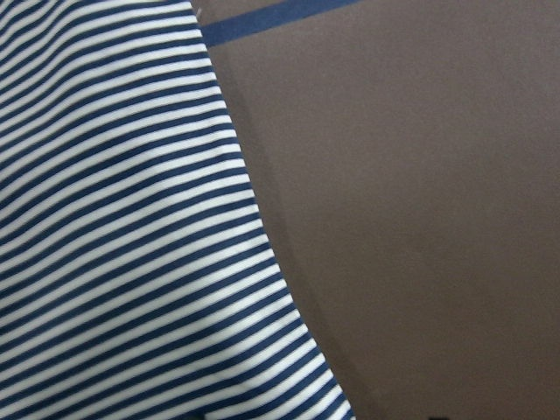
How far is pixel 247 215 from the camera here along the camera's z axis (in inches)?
5.76

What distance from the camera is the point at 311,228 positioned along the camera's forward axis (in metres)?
0.164

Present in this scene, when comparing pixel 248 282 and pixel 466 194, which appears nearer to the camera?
pixel 248 282

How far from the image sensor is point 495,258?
0.531 feet

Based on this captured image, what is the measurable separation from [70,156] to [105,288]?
0.048 m

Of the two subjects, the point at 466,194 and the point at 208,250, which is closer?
the point at 208,250

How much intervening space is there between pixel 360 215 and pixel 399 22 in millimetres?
84

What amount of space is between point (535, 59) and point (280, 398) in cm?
16.9

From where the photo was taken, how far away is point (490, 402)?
0.156m

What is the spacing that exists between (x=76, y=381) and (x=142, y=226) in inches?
2.17

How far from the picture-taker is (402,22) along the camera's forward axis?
0.172m

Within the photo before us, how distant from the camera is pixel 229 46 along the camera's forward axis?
17.1cm

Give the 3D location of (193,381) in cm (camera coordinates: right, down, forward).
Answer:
(-2.8, 5.6, 13.1)

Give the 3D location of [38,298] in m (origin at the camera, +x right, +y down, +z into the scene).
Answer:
(-0.082, 0.030, 0.136)

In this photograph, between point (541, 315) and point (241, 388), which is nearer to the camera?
point (241, 388)

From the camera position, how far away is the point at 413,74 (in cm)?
16.9

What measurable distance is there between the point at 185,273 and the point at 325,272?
5.7cm

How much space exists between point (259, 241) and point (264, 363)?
4.1 centimetres

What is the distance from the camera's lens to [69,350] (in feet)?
0.437

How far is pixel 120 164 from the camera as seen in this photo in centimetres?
13.9

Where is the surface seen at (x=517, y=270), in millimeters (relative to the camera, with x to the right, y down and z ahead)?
(94, 25, 161)
